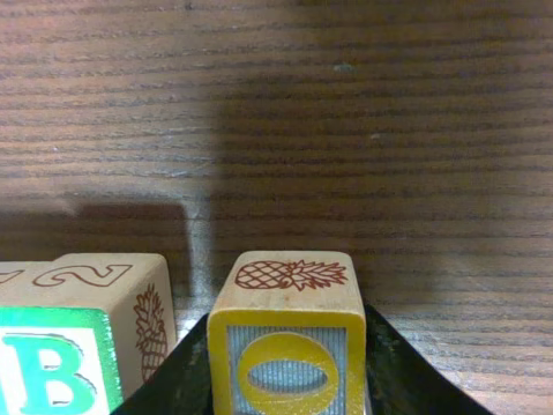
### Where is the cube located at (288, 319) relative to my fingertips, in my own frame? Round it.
Move 0 cm right, 2 cm up and 1 cm back.

